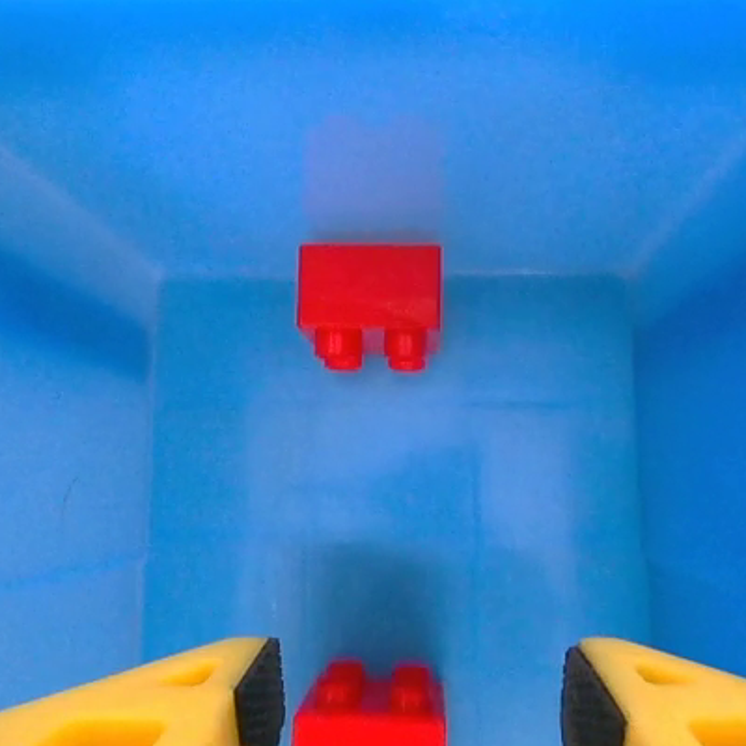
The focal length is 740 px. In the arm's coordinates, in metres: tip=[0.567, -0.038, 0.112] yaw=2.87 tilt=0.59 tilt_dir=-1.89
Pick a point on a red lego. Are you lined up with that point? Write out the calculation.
Red lego: at (370, 739)
Spot straight below the gripper: (415, 593)
Gap right in the picture ≈ -0.010 m
Gap up in the picture ≈ -0.025 m
Picture right, in the arm's axes = (cos(yaw), sin(yaw)) = (cos(2.87), sin(2.87)) = (-0.963, 0.268)
Picture up, in the arm's axes = (-sin(yaw), cos(yaw)) = (-0.268, -0.963)
Move = gap right × picture right + gap up × picture up = -0.010 × (-0.963, 0.268) + (-0.025) × (-0.268, -0.963) = (0.016, 0.021) m
Goal = tip + move = (0.567, -0.038) + (0.016, 0.021) = (0.583, -0.017) m
Length of the move = √(0.016² + 0.021²) = 0.026 m
Lined up (within 0.02 m)? 0.026 ≥ 0.02, so no
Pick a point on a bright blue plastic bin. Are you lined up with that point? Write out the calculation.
Bright blue plastic bin: at (709, 426)
Spot straight below the gripper: (415, 593)
Gap right in the picture ≈ 0.058 m
Gap up in the picture ≈ 0.036 m
Picture right, in the arm's axes = (cos(yaw), sin(yaw)) = (cos(2.87), sin(2.87)) = (-0.963, 0.268)
Picture up, in the arm's axes = (-sin(yaw), cos(yaw)) = (-0.268, -0.963)
Move = gap right × picture right + gap up × picture up = 0.058 × (-0.963, 0.268) + 0.036 × (-0.268, -0.963) = (-0.066, -0.019) m
Goal = tip + move = (0.567, -0.038) + (-0.066, -0.019) = (0.501, -0.057) m
Length of the move = √((-0.066)² + (-0.019)²) = 0.069 m
Lined up (within 0.02 m)? 0.069 ≥ 0.02, so no
